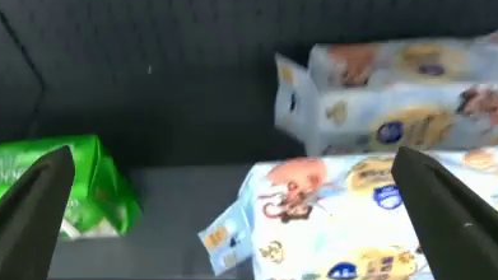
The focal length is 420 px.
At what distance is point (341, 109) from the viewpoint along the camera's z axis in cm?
38.3

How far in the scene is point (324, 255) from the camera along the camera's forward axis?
0.309m

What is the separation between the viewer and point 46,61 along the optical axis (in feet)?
1.773

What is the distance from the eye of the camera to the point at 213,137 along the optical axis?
484mm

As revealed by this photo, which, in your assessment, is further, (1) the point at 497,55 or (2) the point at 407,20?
(2) the point at 407,20

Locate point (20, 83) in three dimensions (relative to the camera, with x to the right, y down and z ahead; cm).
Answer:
(-32.1, -8.0, 56.4)

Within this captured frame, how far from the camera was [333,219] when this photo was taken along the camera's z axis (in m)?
0.299

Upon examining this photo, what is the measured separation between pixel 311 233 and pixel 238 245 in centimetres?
8.1

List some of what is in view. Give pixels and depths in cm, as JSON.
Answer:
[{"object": "printed packs", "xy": [396, 217], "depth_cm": 30.1}]

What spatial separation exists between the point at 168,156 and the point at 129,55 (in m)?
0.151

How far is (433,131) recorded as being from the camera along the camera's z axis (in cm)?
41.4

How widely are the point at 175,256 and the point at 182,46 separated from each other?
25.9 centimetres

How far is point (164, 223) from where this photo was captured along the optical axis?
415 millimetres

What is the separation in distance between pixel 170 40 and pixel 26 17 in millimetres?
179

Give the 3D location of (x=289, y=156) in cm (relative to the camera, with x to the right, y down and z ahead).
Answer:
(4.4, 1.8, 46.1)

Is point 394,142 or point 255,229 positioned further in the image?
point 394,142

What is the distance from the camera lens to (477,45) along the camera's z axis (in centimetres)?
40.2

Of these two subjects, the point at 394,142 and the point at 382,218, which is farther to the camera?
the point at 394,142
